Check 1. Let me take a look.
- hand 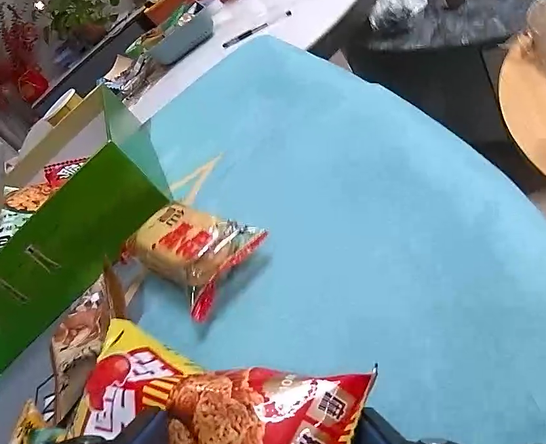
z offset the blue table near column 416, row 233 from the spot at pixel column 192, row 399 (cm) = 7.2
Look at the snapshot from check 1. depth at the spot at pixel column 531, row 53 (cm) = 40.7
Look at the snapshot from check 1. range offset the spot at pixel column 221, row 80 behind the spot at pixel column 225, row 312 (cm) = 23.0
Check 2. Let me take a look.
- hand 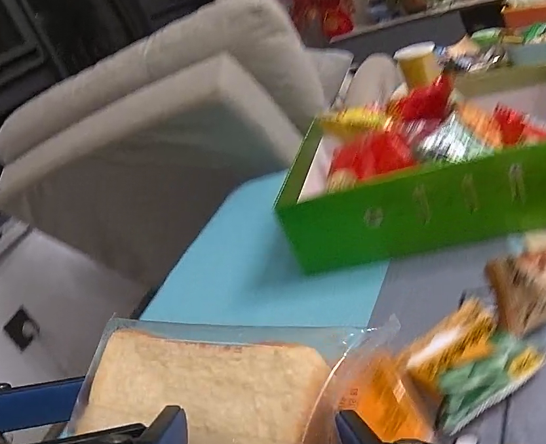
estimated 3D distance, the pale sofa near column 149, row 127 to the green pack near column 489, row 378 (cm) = 52.0
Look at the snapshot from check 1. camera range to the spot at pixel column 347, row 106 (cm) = 30.3
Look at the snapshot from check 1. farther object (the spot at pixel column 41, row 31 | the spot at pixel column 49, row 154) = spot at pixel column 41, row 31
